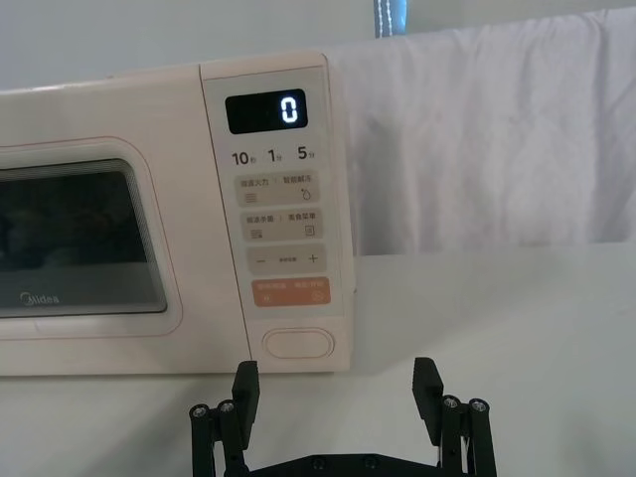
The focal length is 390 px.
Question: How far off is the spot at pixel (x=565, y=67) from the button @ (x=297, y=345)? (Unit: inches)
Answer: 21.3 inches

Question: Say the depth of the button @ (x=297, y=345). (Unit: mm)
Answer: 313 millimetres

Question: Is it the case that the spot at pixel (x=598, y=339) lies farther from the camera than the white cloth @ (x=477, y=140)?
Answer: Nope

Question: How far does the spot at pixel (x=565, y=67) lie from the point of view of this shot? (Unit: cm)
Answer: 54.4 centimetres

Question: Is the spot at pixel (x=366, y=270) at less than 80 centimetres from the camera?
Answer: Yep

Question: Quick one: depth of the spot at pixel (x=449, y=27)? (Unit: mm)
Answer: 754 millimetres

